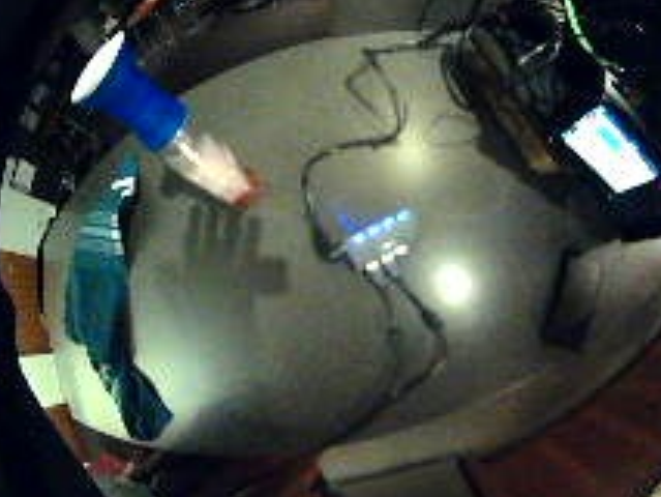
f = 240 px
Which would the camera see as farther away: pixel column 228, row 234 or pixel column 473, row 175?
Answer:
pixel column 228, row 234
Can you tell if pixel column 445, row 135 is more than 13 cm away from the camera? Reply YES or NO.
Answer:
YES.
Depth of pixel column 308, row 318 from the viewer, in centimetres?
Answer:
29.1
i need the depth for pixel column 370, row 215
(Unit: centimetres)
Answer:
29.6
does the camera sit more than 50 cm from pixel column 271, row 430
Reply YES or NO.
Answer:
NO.
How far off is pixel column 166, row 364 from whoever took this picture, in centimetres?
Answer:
32.5
